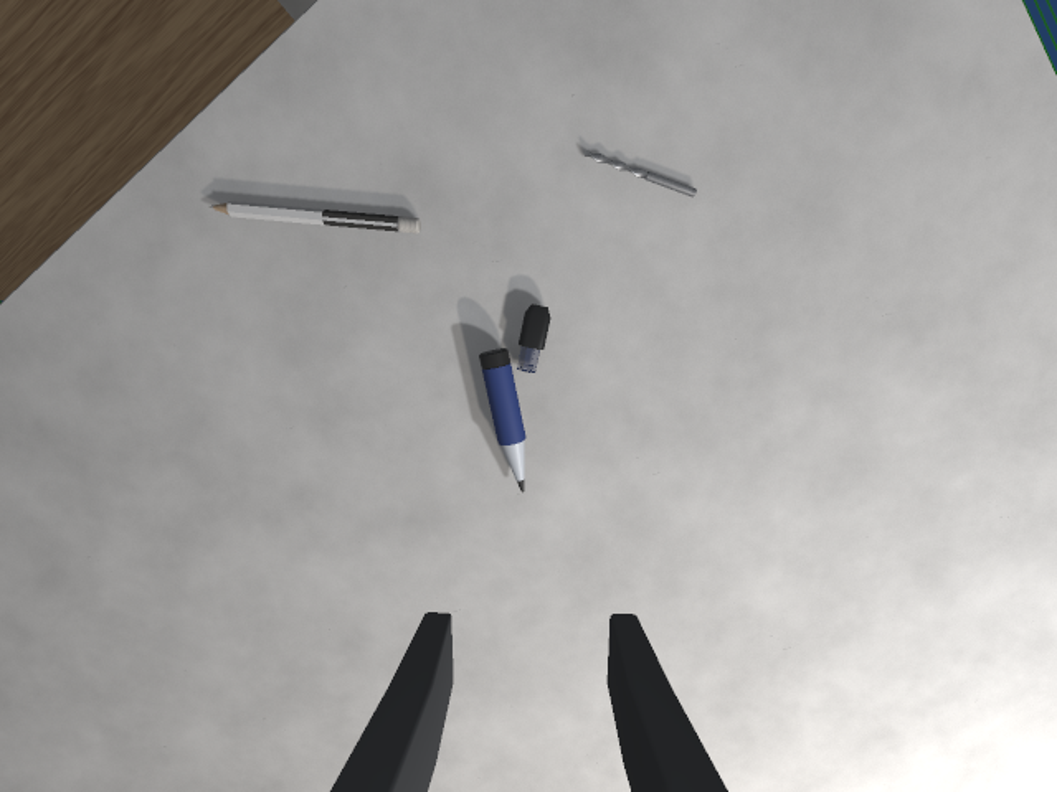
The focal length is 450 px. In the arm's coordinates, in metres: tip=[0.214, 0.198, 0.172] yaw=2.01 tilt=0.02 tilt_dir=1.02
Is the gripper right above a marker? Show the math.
Marker: at (504, 408)
Spot straight below the gripper: (528, 415)
Gap right in the picture ≈ -0.015 m
Gap up in the picture ≈ 0.009 m
Picture right, in the arm's axes = (cos(yaw), sin(yaw)) = (cos(2.01), sin(2.01)) = (-0.425, 0.905)
Picture up, in the arm's axes = (-sin(yaw), cos(yaw)) = (-0.905, -0.425)
Move = gap right · picture right + gap up · picture up = -0.015 · (-0.425, 0.905) + 0.009 · (-0.905, -0.425) = (-0.002, -0.017) m
Goal = tip + move = (0.214, 0.198) + (-0.002, -0.017) = (0.212, 0.181) m
Length of the move = √((-0.002)² + (-0.017)²) = 0.017 m
Lined up (within 0.02 m)? 0.017 < 0.02, so yes
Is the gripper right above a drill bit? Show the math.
Drill bit: at (644, 174)
Spot straight below the gripper: (528, 415)
Gap right in the picture ≈ 0.066 m
Gap up in the picture ≈ 0.146 m
Picture right, in the arm's axes = (cos(yaw), sin(yaw)) = (cos(2.01), sin(2.01)) = (-0.425, 0.905)
Picture up, in the arm's axes = (-sin(yaw), cos(yaw)) = (-0.905, -0.425)
Move = gap right · picture right + gap up · picture up = 0.066 · (-0.425, 0.905) + 0.146 · (-0.905, -0.425) = (-0.160, -0.002) m
Goal = tip + move = (0.214, 0.198) + (-0.160, -0.002) = (0.054, 0.196) m
Length of the move = √((-0.160)² + (-0.002)²) = 0.160 m
Lined up (within 0.02 m)? 0.160 ≥ 0.02, so no
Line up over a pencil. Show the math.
Pencil: at (319, 216)
Spot straight below the gripper: (528, 415)
Gap right in the picture ≈ -0.121 m
Gap up in the picture ≈ 0.120 m
Picture right, in the arm's axes = (cos(yaw), sin(yaw)) = (cos(2.01), sin(2.01)) = (-0.425, 0.905)
Picture up, in the arm's axes = (-sin(yaw), cos(yaw)) = (-0.905, -0.425)
Move = gap right · picture right + gap up · picture up = -0.121 · (-0.425, 0.905) + 0.120 · (-0.905, -0.425) = (-0.057, -0.161) m
Goal = tip + move = (0.214, 0.198) + (-0.057, -0.161) = (0.157, 0.037) m
Length of the move = √((-0.057)² + (-0.161)²) = 0.171 m
Lined up already (within 0.02 m)? 0.171 ≥ 0.02, so no
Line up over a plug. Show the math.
Plug: at (532, 337)
Spot straight below the gripper: (528, 415)
Gap right in the picture ≈ 0.002 m
Gap up in the picture ≈ 0.052 m
Picture right, in the arm's axes = (cos(yaw), sin(yaw)) = (cos(2.01), sin(2.01)) = (-0.425, 0.905)
Picture up, in the arm's axes = (-sin(yaw), cos(yaw)) = (-0.905, -0.425)
Move = gap right · picture right + gap up · picture up = 0.002 · (-0.425, 0.905) + 0.052 · (-0.905, -0.425) = (-0.048, -0.020) m
Goal = tip + move = (0.214, 0.198) + (-0.048, -0.020) = (0.166, 0.178) m
Length of the move = √((-0.048)² + (-0.020)²) = 0.052 m
Lined up already (within 0.02 m)? 0.052 ≥ 0.02, so no
